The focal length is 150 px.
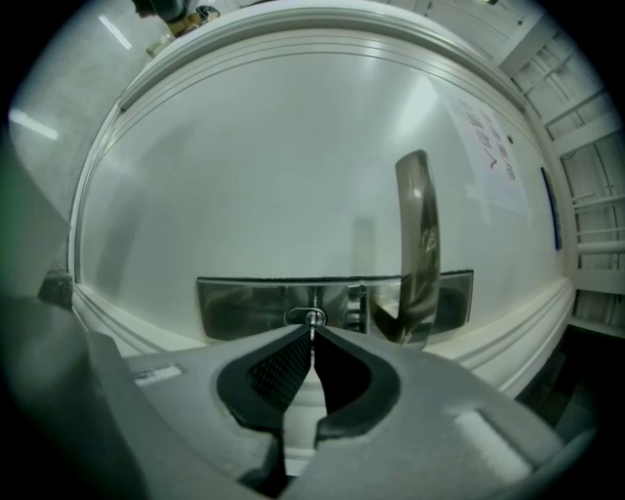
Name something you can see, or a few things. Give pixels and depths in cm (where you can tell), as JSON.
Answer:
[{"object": "door handle", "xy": [415, 245]}, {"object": "steel lock plate", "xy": [245, 304], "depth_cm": 13.5}, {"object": "keyhole", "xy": [311, 318], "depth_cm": 13.7}]

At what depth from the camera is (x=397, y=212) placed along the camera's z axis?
0.451ft

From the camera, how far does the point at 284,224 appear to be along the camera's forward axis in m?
0.142

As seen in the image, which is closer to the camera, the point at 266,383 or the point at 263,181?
the point at 266,383

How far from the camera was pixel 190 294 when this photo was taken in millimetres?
142

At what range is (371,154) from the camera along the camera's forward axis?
142mm

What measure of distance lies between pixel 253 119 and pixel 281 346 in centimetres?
25.3

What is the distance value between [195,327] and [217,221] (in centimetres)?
13.1

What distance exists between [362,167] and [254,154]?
12.5cm

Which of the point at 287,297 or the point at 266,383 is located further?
the point at 287,297

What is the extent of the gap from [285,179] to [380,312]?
6.65 inches

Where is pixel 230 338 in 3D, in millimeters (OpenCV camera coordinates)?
(-91, 97, 138)

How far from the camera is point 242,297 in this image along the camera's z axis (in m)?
0.136

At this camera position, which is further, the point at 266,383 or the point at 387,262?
the point at 387,262

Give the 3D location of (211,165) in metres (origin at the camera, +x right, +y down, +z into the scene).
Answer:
(-0.130, -0.110, 0.151)

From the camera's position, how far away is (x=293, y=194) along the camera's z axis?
0.144m

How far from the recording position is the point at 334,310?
0.429 feet

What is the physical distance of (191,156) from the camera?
0.154 m
